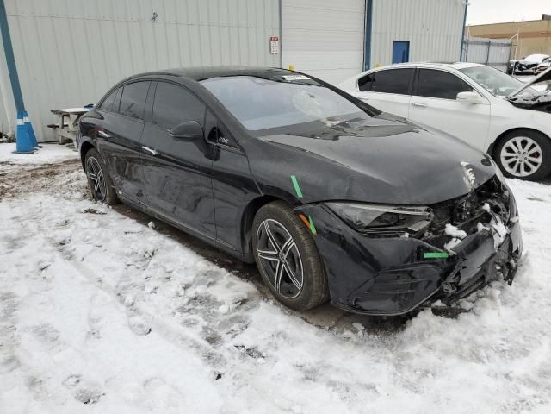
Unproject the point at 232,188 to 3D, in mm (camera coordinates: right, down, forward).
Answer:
(-303, -129, 3084)

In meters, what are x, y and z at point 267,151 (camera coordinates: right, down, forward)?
(-0.05, -0.37, 2.92)

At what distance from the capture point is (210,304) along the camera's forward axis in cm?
306

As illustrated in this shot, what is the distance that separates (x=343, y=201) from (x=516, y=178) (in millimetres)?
4227

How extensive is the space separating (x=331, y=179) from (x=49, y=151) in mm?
7653

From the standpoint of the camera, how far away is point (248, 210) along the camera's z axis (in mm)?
3033

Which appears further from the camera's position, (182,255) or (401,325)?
(182,255)

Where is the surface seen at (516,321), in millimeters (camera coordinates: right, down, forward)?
(1457, 691, 2680)

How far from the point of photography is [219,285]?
10.8 feet

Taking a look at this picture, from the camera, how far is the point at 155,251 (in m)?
3.89

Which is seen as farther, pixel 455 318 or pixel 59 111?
pixel 59 111

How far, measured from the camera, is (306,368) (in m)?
2.40

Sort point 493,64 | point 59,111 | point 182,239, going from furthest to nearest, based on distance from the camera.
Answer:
point 493,64 → point 59,111 → point 182,239

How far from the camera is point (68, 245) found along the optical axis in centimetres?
407

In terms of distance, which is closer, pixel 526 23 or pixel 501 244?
pixel 501 244

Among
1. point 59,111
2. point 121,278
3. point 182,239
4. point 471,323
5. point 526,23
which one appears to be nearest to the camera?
point 471,323

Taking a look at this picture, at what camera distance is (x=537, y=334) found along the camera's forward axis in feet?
8.43

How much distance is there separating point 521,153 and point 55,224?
5.58 m

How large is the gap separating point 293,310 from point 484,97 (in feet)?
15.2

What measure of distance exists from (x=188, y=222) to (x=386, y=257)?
1.82 metres

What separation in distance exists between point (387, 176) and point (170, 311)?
1668 millimetres

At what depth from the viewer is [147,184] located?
159 inches

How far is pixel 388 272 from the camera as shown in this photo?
7.70ft
